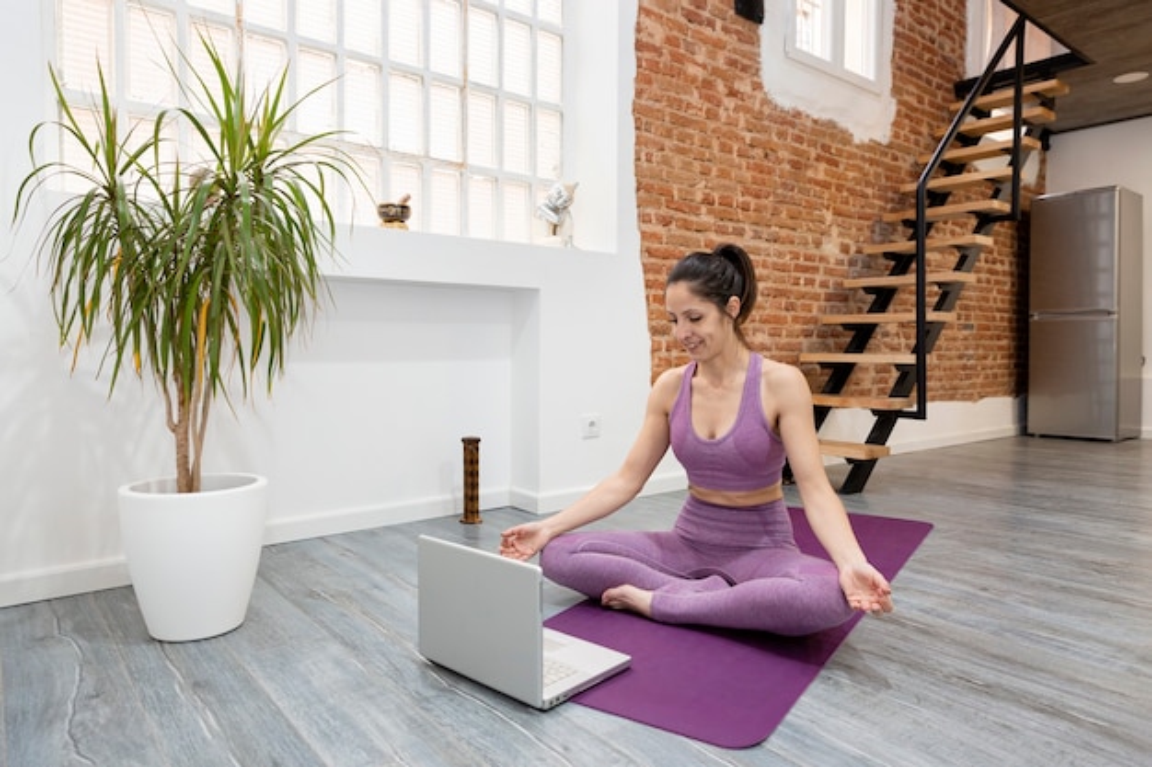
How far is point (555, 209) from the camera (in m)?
3.607
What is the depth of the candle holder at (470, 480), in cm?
329.3
